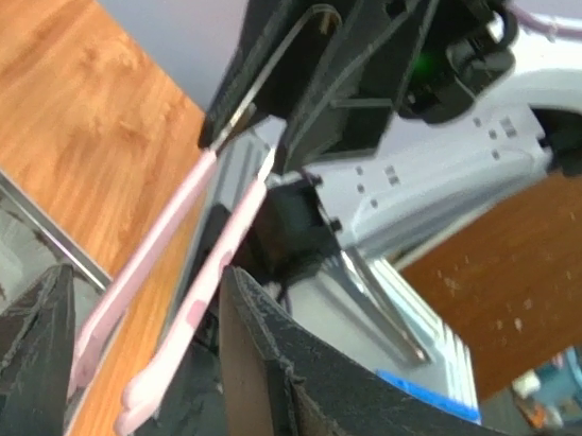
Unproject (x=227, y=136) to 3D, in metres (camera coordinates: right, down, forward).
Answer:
(-0.024, -0.031, 0.258)

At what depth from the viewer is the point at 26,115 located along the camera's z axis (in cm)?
60.8

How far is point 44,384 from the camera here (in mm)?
97

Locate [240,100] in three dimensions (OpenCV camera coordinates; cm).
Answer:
(-1.9, -4.4, 25.7)

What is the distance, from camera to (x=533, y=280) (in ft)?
8.805

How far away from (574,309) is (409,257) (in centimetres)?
59.8

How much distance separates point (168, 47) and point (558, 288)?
2.172 m

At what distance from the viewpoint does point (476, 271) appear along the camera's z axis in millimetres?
2672

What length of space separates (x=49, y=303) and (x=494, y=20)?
348 mm

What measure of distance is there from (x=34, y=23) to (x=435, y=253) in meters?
2.138

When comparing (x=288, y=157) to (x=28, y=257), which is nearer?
(x=288, y=157)

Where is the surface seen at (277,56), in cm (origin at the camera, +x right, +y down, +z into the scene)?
(-0.6, -6.5, 28.0)

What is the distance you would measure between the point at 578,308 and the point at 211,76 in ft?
7.231

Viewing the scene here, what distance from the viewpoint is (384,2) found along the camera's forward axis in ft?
0.892

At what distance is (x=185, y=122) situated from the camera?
846 mm

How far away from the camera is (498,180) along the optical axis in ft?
2.145

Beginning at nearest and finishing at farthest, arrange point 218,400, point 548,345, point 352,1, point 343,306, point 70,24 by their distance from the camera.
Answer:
point 352,1 < point 218,400 < point 70,24 < point 343,306 < point 548,345

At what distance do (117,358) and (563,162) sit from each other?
40.3 centimetres

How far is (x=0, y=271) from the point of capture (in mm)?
458

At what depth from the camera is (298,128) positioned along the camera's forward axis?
24.6 cm

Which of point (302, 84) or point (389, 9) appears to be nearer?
point (389, 9)

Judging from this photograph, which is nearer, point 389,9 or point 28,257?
point 389,9

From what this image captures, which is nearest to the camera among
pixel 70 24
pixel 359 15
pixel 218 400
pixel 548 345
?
pixel 359 15
